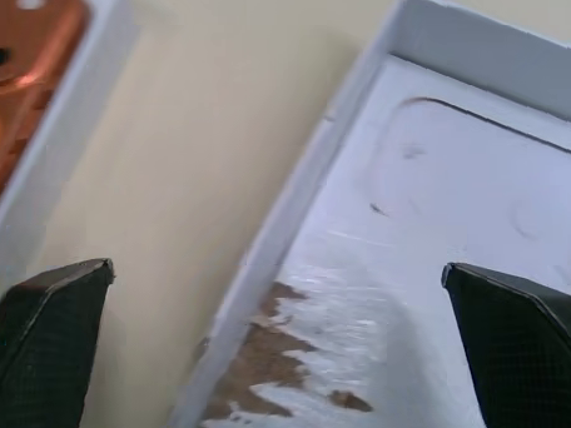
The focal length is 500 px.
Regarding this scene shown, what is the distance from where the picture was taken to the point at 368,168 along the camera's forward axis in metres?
0.141

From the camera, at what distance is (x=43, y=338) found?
65mm

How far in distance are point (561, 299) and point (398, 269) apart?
0.055 m

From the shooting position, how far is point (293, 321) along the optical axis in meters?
0.120

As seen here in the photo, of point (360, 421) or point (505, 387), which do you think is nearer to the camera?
point (505, 387)

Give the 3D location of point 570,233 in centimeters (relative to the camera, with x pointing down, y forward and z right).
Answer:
(0.5, 13.6, 7.5)

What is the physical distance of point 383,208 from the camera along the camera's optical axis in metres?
0.136

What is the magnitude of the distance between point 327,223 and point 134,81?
0.254 feet

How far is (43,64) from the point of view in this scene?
0.126 meters

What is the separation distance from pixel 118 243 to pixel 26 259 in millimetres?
24

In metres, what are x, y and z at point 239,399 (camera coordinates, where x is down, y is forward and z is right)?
(0.043, 0.112, -0.011)

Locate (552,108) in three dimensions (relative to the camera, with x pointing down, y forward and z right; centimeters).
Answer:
(-3.0, 14.8, 7.5)

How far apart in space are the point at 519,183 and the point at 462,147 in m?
0.018

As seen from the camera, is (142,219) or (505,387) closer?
(505,387)

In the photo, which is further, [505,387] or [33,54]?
[33,54]

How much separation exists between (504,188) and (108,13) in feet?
0.403

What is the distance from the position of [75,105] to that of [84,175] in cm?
2.0

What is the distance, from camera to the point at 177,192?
140mm

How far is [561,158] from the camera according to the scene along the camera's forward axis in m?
0.145

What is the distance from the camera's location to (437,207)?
13.8 centimetres

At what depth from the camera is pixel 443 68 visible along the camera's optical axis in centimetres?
15.2
